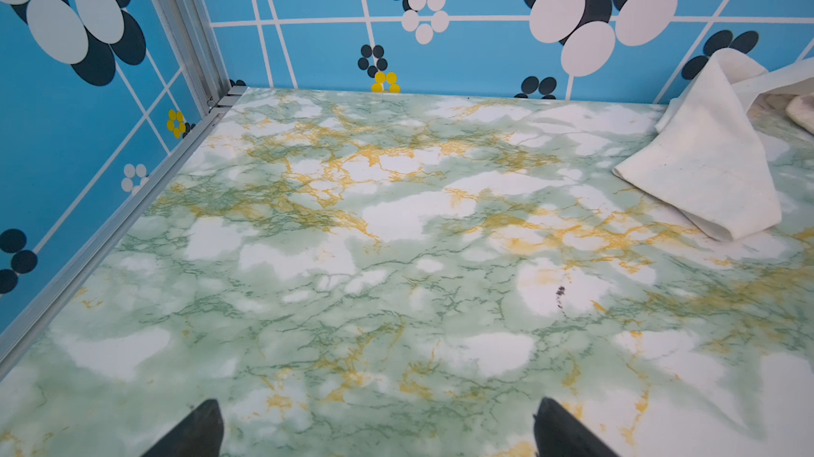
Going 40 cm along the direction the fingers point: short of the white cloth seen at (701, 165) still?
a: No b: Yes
a
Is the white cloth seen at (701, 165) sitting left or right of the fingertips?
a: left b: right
b
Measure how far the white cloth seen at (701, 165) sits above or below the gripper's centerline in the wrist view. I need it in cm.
up: 1.2 cm
